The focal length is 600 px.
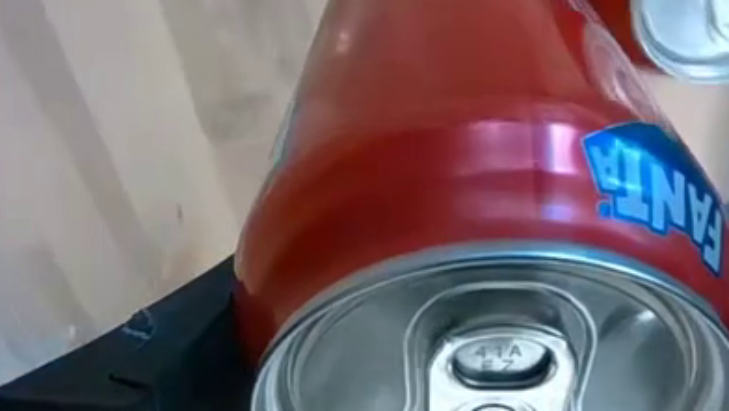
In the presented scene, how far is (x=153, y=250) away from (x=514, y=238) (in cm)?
27.7

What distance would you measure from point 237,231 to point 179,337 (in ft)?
0.79

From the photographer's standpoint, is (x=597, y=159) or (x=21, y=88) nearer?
(x=597, y=159)

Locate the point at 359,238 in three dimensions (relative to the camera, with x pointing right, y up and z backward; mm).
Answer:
(0, -4, -67)

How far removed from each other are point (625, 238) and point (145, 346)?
0.05 m

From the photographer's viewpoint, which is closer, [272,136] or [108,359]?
[108,359]

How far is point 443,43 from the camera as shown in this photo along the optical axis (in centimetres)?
8.0

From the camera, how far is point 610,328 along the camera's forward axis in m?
0.07

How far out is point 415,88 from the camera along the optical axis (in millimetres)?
74

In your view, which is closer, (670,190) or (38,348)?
(670,190)

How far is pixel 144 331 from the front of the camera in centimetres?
7.4

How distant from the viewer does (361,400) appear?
7.9 centimetres

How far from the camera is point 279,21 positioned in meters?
0.25

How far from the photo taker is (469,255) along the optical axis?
6.2 cm

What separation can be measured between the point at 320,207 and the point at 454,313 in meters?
0.02

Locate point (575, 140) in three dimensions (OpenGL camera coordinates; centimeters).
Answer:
(2.4, 0.7, -6.5)

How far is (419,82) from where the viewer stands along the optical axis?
74 millimetres

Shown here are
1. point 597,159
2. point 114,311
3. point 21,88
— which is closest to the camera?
point 597,159

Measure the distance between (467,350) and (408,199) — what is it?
0.02 meters

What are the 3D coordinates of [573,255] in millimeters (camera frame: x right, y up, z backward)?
(22, -5, -62)

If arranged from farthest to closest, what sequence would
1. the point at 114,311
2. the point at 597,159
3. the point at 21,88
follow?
1. the point at 114,311
2. the point at 21,88
3. the point at 597,159

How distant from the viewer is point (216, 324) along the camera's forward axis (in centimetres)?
7.7
